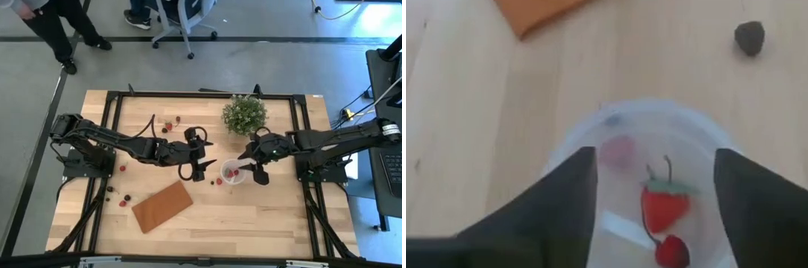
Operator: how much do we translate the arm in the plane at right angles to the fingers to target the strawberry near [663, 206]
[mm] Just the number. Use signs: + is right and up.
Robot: [+17, -85]
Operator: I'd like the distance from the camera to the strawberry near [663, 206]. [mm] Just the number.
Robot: 240
